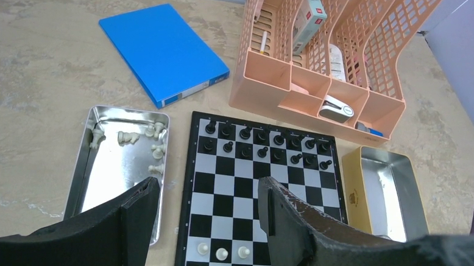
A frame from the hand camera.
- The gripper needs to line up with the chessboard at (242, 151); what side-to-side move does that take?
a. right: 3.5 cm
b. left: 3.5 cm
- a
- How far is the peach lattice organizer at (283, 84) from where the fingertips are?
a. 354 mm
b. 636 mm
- a
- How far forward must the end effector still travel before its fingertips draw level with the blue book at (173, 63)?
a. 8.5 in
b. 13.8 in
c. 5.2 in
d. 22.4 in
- b
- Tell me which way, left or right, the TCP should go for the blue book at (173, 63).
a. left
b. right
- a
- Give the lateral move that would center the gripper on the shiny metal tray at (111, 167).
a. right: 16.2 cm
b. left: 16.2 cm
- b
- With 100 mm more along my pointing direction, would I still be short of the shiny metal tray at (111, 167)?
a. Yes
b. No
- a
